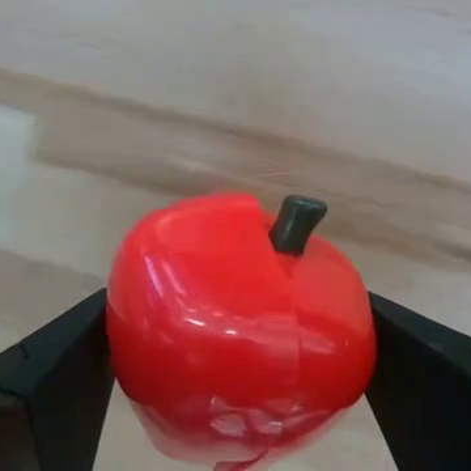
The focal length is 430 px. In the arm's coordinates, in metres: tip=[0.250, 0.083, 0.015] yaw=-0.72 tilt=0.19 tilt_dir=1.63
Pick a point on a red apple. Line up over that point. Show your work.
Red apple: pixel (237, 326)
Spot straight below the gripper: (244, 306)
Offset right in the picture ≈ 0.000 m
Offset up in the picture ≈ 0.011 m, after correcting for the viewing angle (in raw pixels, the point is below the landing spot)
Picture right, in the arm's axes = (cos(yaw), sin(yaw)) = (cos(-0.72), sin(-0.72)) = (0.752, -0.659)
Picture up, in the arm's axes = (-sin(yaw), cos(yaw)) = (0.659, 0.752)
Move = offset right · picture right + offset up · picture up = 0.000 · (0.752, -0.659) + 0.011 · (0.659, 0.752) = (0.007, 0.008) m
Goal = tip + move = (0.250, 0.083) + (0.007, 0.008) = (0.257, 0.091) m
Length of the move = √(0.007² + 0.008²) = 0.011 m
Lined up already (within 0.02 m)? 0.011 < 0.02, so yes
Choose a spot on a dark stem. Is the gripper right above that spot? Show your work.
Dark stem: pixel (295, 224)
Spot straight below the gripper: (244, 306)
Offset right in the picture ≈ 0.010 m
Offset up in the picture ≈ 0.025 m
Picture right, in the arm's axes = (cos(yaw), sin(yaw)) = (cos(-0.72), sin(-0.72)) = (0.752, -0.659)
Picture up, in the arm's axes = (-sin(yaw), cos(yaw)) = (0.659, 0.752)
Move = offset right · picture right + offset up · picture up = 0.010 · (0.752, -0.659) + 0.025 · (0.659, 0.752) = (0.024, 0.012) m
Goal = tip + move = (0.250, 0.083) + (0.024, 0.012) = (0.274, 0.095) m
Length of the move = √(0.024² + 0.012²) = 0.027 m
Lined up (within 0.02 m)? 0.027 ≥ 0.02, so no
